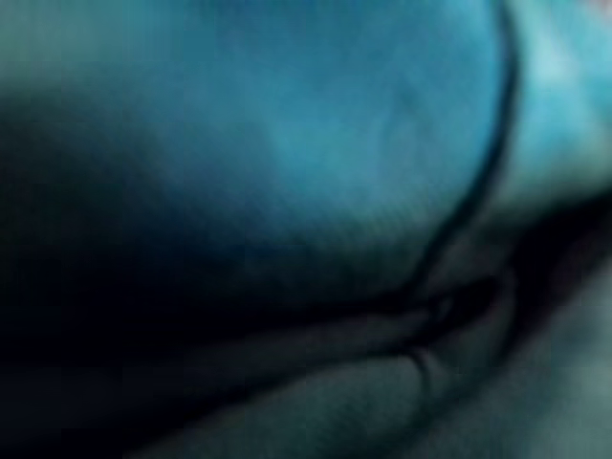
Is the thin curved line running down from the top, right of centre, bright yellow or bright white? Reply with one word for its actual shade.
Black
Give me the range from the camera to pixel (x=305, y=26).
That's 0.045 metres.
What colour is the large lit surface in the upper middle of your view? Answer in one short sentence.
It is blue, with a slight teal tint.
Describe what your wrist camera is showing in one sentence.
The view is a dim, very blurry close-up of a smooth surface that fades into deep shadow, with dark curved lines meeting toward the lower right, and I can't tell what the object is.
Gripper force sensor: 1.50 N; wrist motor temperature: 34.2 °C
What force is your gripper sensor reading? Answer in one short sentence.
My gripper force sensor reads 1.50 N.
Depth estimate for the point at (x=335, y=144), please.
0.052 metres, roughly.
